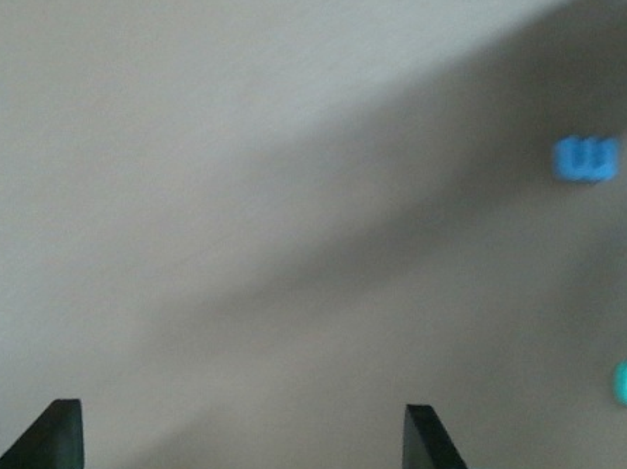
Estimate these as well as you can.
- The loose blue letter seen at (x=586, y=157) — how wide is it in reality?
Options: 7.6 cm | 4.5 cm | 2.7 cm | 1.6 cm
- 2.7 cm
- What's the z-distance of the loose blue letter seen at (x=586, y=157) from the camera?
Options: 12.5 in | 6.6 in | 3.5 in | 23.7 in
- 12.5 in
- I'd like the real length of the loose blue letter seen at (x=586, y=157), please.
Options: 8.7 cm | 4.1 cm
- 4.1 cm
